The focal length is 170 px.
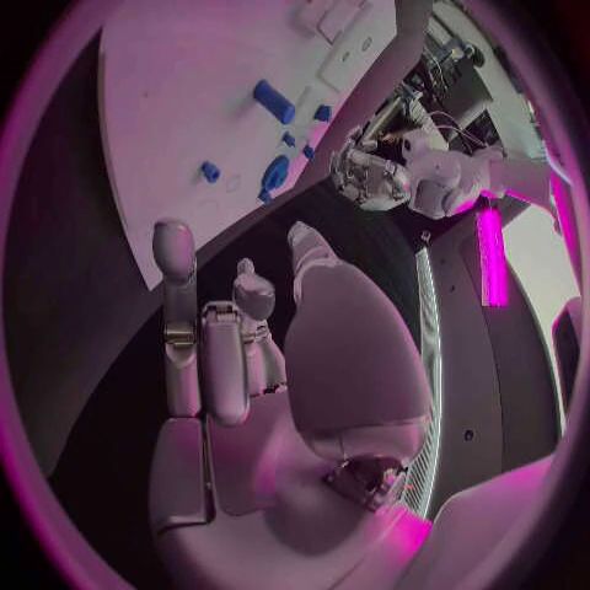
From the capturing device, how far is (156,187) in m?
0.09

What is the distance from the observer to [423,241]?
92.94 inches

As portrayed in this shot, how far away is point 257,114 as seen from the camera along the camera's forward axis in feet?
0.41

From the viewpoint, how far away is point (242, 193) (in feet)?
0.77

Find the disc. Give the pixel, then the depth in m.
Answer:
(277, 176), 0.257 m

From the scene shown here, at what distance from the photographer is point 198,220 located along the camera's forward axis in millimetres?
180

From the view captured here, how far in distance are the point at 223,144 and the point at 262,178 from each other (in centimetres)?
13.9

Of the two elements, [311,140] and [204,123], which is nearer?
[204,123]

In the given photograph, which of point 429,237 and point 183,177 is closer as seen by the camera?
point 183,177

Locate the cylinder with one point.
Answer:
(274, 101)

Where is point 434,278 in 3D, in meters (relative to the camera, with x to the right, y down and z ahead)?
(2.015, -0.181, 1.799)

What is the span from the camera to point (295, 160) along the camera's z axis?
0.30m

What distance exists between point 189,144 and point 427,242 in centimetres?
343.1

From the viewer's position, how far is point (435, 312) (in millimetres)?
1519

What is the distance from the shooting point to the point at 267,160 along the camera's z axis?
220 millimetres

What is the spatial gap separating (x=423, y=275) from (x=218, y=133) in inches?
108.63

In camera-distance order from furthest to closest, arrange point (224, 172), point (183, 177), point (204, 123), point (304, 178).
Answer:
1. point (304, 178)
2. point (224, 172)
3. point (183, 177)
4. point (204, 123)

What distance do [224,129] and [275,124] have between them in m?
0.09

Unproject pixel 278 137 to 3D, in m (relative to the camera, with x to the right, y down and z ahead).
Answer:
(-0.016, -0.176, 0.192)
